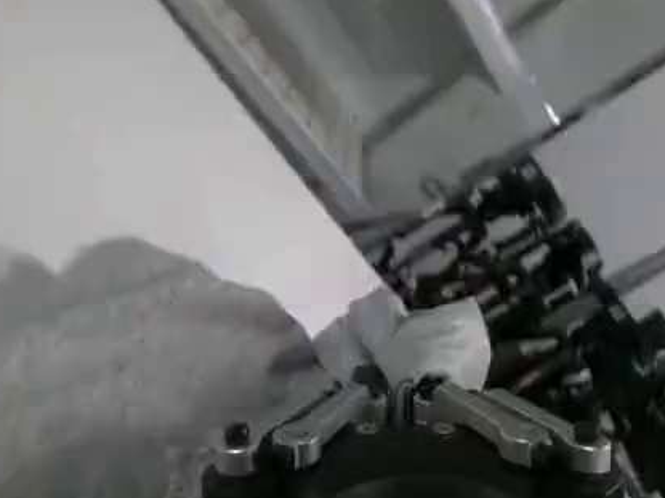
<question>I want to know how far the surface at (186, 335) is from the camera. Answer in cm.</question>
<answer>31.8 cm</answer>
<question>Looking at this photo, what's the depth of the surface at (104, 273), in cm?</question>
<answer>28.7 cm</answer>
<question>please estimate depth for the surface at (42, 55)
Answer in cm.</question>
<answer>33.6 cm</answer>
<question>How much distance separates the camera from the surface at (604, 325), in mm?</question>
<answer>1410 mm</answer>
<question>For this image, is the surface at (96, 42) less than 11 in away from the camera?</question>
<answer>no</answer>
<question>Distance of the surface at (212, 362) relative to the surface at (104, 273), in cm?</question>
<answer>8.3 cm</answer>
